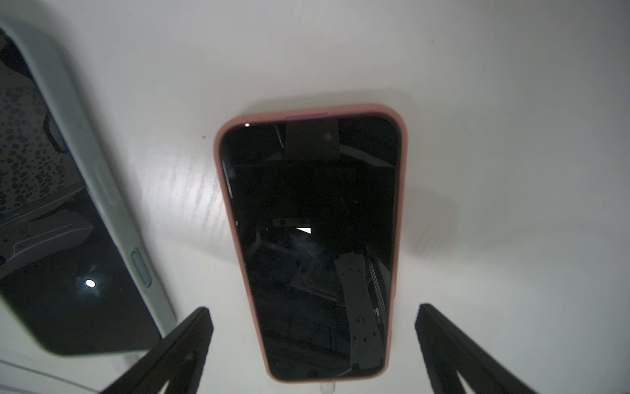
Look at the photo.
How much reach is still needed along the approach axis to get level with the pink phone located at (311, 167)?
0.023 meters
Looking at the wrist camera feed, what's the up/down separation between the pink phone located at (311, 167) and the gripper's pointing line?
up: 0.056 meters
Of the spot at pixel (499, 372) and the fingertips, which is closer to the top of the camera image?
the fingertips
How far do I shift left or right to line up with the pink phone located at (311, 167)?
left: 0.001 meters
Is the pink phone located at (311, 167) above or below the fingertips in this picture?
above
